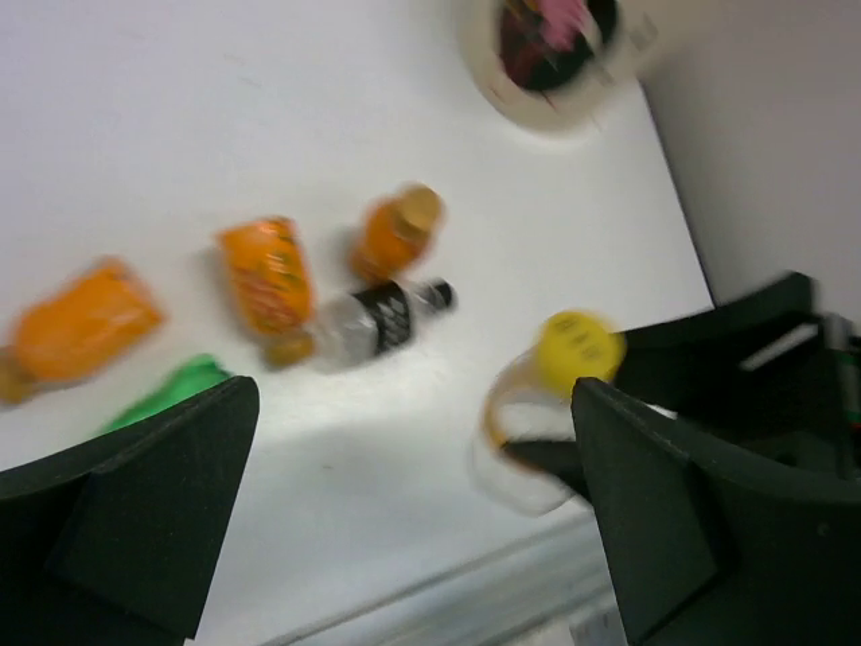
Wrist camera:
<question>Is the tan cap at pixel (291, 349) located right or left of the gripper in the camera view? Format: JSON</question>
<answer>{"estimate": "left"}</answer>
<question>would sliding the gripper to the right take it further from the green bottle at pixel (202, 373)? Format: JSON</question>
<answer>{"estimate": true}</answer>
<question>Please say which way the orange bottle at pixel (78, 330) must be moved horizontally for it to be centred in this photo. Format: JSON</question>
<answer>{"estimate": "right"}</answer>
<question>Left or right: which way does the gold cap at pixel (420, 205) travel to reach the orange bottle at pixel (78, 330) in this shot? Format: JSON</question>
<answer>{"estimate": "left"}</answer>
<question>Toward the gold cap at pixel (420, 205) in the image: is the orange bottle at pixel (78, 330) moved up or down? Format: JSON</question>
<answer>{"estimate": "up"}</answer>
